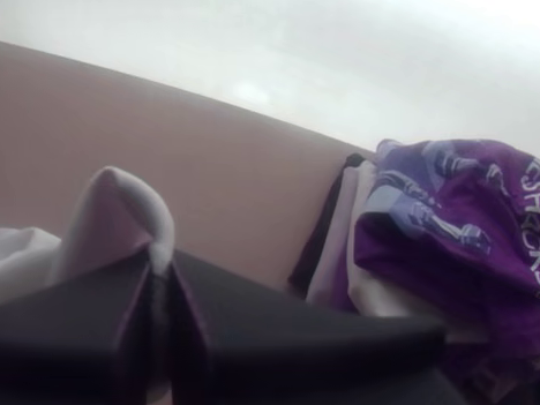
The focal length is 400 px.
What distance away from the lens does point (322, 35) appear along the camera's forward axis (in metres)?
0.514

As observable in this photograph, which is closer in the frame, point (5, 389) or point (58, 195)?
point (5, 389)

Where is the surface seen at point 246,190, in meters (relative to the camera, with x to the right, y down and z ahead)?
(-0.026, -0.013, 0.440)

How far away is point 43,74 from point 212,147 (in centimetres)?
27.0

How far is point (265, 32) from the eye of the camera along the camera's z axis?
531 millimetres

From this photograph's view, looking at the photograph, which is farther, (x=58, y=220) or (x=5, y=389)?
(x=58, y=220)

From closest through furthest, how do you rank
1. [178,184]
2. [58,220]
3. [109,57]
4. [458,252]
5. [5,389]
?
[5,389] < [458,252] < [58,220] < [178,184] < [109,57]

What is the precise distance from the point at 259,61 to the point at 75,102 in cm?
27.8

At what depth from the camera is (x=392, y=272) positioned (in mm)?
295

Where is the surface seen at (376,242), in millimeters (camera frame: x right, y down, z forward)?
(82, 31, 295)

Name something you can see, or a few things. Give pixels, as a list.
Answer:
- purple printed garment (533, 248)

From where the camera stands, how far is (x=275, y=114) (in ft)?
2.142

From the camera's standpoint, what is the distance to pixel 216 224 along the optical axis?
0.413m

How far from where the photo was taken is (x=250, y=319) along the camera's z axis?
2.12 inches

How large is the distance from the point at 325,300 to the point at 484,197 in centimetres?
16.6

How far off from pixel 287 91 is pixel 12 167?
41.9 cm

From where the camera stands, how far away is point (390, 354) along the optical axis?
0.046 m

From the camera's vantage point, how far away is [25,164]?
1.306ft
